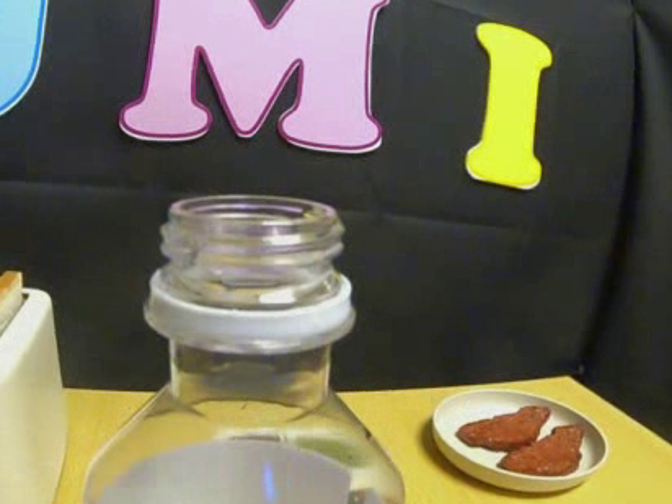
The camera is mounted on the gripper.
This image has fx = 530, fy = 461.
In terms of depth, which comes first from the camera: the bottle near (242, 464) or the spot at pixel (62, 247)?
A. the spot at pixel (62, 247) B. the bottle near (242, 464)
B.
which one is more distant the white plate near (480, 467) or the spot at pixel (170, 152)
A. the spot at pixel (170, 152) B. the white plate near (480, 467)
A.
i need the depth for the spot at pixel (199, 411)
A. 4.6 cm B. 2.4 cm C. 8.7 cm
C.
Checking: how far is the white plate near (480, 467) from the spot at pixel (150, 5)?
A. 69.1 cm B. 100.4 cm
A.
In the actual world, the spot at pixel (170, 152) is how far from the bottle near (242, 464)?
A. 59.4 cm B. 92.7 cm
A.
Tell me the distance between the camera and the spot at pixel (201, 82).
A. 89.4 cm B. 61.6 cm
B.
